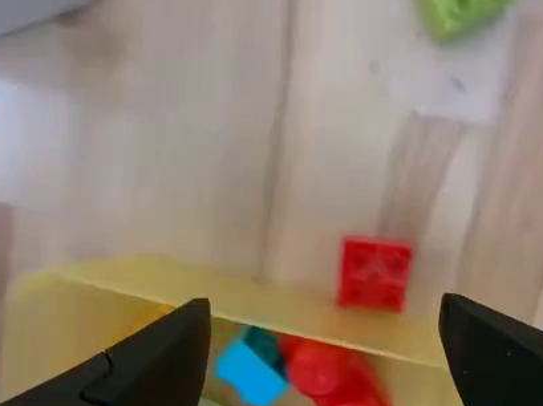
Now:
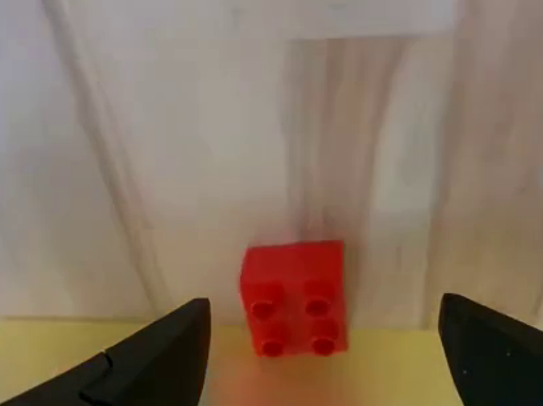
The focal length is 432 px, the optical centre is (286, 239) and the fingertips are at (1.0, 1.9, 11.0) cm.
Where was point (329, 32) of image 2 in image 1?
[429, 109]
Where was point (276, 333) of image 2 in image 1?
[358, 283]
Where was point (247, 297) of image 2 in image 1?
[341, 260]
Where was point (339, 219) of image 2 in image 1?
[407, 224]
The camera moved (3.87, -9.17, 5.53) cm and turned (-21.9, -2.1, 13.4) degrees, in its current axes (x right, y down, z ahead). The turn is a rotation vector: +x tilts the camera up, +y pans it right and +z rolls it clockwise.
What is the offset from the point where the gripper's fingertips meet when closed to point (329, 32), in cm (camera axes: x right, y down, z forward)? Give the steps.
Same point in image 1: (429, 109)
Lens distortion: small
Without the rotation = (429, 109) rotated by (21.9, 2.1, -13.4) degrees = (419, -153)
Parallax in y = -153 - 32 = -185 px
Pixels from centre = -153 - 239 = -392 px
Depth = (focal length * move down - pixels from centre * move ahead) / parallax = (432 * (-9.17) - (-392) * 5.53) / (-185) = (-3961.44 - (-2167.76)) / (-185) = -1793.68 / (-185) = 9.7 cm
Right of the camera = (x - centre x) * depth / focal length = (329 - 286) * 9.7 / 432 = 1.0 cm
Down from the camera = (y - centre y) * depth / focal length = (32 - 239) * 9.7 / 432 = -4.6 cm
From the fingertips = (right, down, depth) - fingertips = (1.0, -4.6, 9.7) - (1.0, 1.9, 11.0) = (0.0, -6.5, -1.3) cm
Between the fingers? no
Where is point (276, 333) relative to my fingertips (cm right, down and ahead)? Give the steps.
Same point in image 1: (358, 283)
Lens distortion: small
Without the rotation = (358, 283) rotated by (21.9, 2.1, -13.4) degrees = (366, 94)
Parallax in y = 94 - 333 = -239 px
Pixels from centre = 94 - 239 = -145 px
Depth = (focal length * move down - pixels from centre * move ahead) / parallax = (432 * (-9.17) - (-145) * 5.53) / (-239) = (-3961.44 - (-801.85)) / (-239) = -3159.59 / (-239) = 13.2 cm
Right of the camera = (x - centre x) * depth / focal length = (276 - 286) * 13.2 / 432 = -0.3 cm
Down from the camera = (y - centre y) * depth / focal length = (333 - 239) * 13.2 / 432 = 2.9 cm
From the fingertips = (right, down, depth) - fingertips = (-0.3, 2.9, 13.2) - (1.0, 1.9, 11.0) = (-1.3, 1.0, 2.2) cm
Between the fingers? no
